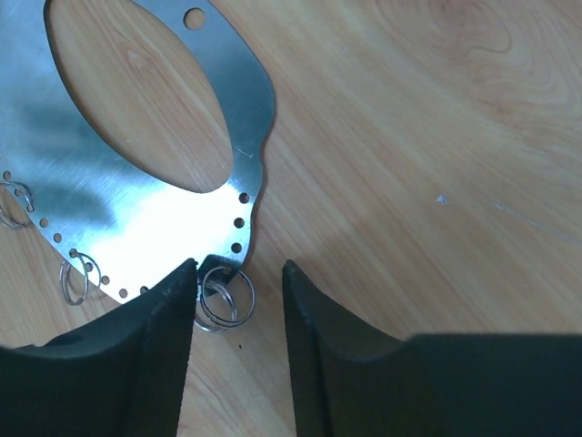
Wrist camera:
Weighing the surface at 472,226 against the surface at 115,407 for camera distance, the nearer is the surface at 115,407.
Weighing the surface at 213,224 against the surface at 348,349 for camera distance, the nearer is the surface at 348,349.
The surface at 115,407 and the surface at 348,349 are 3.9 cm apart.
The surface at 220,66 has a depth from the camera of 15.2 cm.
